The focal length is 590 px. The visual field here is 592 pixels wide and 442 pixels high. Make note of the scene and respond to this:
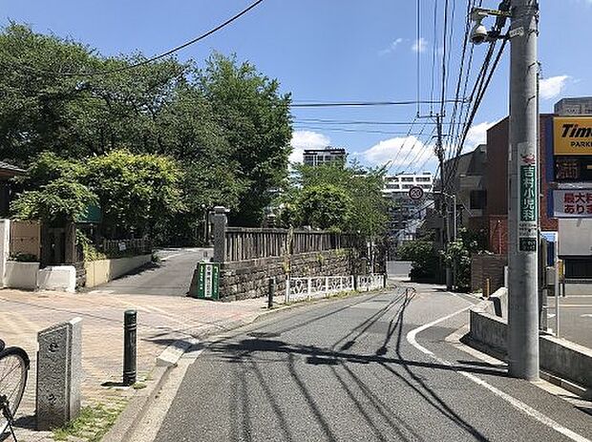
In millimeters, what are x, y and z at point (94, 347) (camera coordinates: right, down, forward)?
(-3447, 2167, 10039)

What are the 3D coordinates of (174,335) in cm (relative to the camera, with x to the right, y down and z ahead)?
(-254, 239, 1226)

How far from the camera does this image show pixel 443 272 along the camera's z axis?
53.9m

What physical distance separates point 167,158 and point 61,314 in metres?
17.0

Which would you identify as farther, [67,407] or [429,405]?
[429,405]

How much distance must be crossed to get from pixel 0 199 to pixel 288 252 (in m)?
15.0

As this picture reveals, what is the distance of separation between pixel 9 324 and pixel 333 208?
92.8 feet

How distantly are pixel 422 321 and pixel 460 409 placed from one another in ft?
37.2

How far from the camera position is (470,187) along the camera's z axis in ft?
167

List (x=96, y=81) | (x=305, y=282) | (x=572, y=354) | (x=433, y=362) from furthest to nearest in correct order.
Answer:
(x=96, y=81)
(x=305, y=282)
(x=433, y=362)
(x=572, y=354)

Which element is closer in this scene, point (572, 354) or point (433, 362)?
point (572, 354)

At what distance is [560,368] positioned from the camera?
8.66 meters

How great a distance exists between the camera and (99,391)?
23.0 ft

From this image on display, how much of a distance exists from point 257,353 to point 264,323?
5.61 meters

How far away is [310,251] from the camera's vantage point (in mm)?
33562

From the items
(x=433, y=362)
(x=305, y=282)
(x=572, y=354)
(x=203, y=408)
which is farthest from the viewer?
(x=305, y=282)

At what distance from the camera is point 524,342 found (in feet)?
28.6

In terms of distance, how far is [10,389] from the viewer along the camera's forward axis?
5301mm

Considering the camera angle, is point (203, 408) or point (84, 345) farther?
point (84, 345)

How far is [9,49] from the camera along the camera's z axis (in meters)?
35.2

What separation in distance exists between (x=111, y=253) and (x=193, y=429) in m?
20.6

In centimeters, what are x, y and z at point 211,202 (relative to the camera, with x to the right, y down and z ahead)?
(-556, -119, 3869)

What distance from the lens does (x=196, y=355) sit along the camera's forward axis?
34.0 ft
